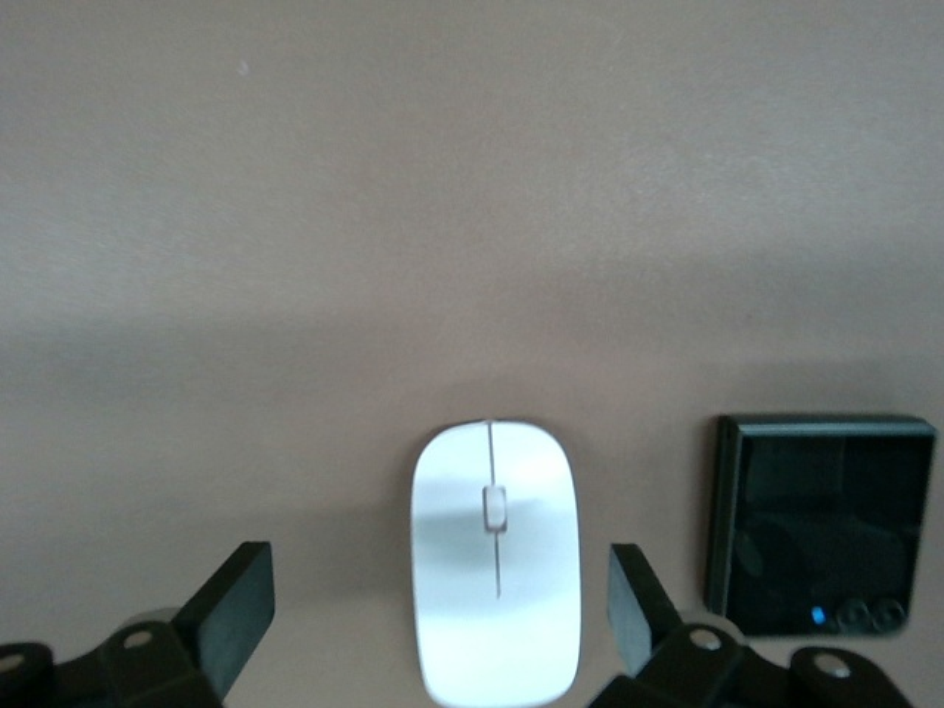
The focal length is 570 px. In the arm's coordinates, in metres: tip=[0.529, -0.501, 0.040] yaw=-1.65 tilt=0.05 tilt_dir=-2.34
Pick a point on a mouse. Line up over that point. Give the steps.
Mouse: at (493, 500)
Spot straight below the gripper: (442, 542)
Error right in the picture ≈ 0.017 m
Error up in the picture ≈ 0.013 m
Picture right, in the arm's axes = (cos(yaw), sin(yaw)) = (cos(-1.65), sin(-1.65)) = (-0.079, -0.997)
Picture up, in the arm's axes = (-sin(yaw), cos(yaw)) = (0.997, -0.079)
Move = error right × picture right + error up × picture up = 0.017 × (-0.079, -0.997) + 0.013 × (0.997, -0.079) = (0.012, -0.018) m
New position = tip + move = (0.529, -0.501) + (0.012, -0.018) = (0.541, -0.519) m
Distance to move = √(0.012² + (-0.018)²) = 0.022 m
Lined up to begin with (within 0.02 m)? 0.022 ≥ 0.02, so no
